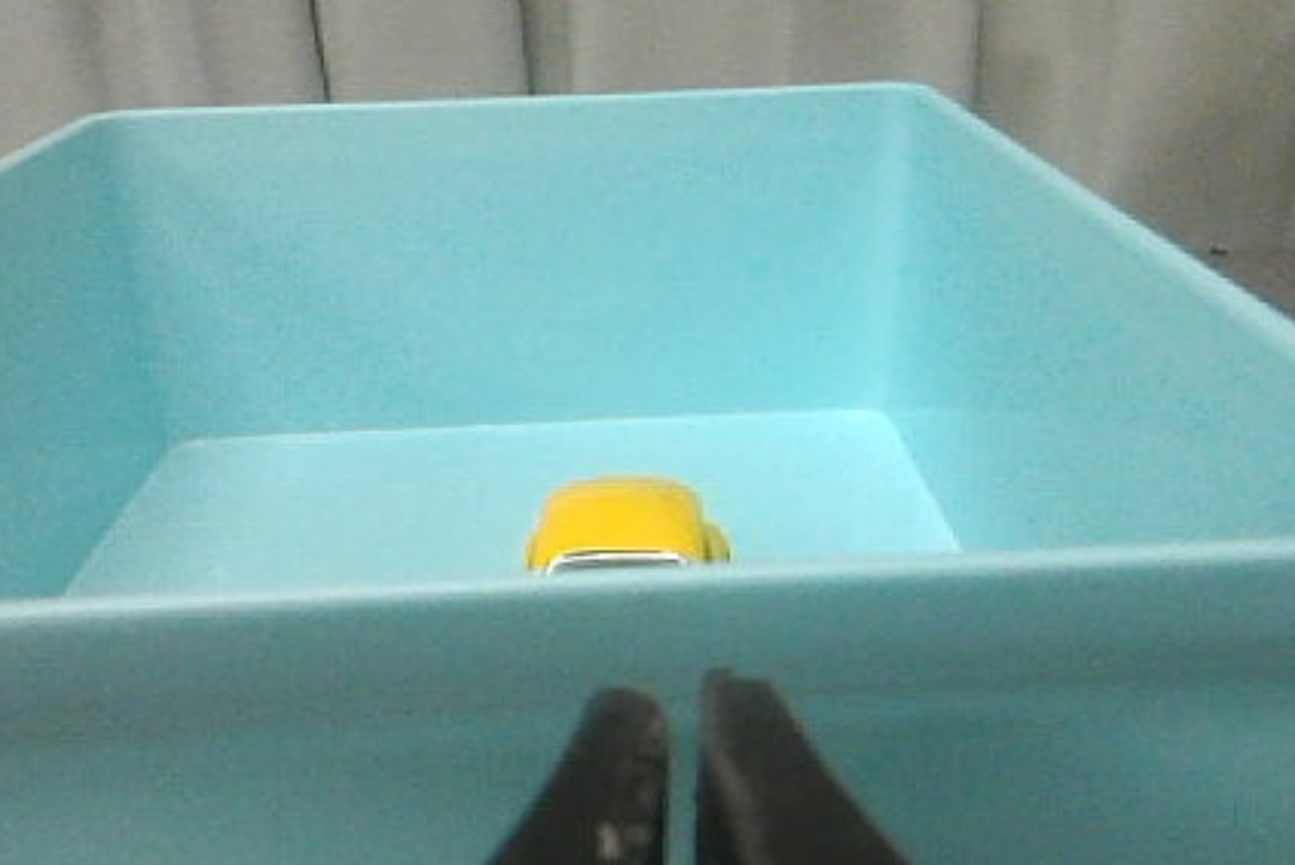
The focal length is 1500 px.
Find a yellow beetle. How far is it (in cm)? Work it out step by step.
Position in the image: (600, 521)
Edge pixels: (536, 528), (704, 516)
Span in pixels = √((704 − 536)² + (528 − 516)²) = 168 px
Real span ≈ 3.5 cm
Distance = focal length × real span ÷ span in pixels = 1500 × 3.5 ÷ 168 = 31.2 cm
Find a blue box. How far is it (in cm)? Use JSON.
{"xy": [138, 667], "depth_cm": 14.1}
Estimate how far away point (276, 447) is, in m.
0.455
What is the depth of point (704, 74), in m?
0.620
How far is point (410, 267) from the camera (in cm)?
44.3
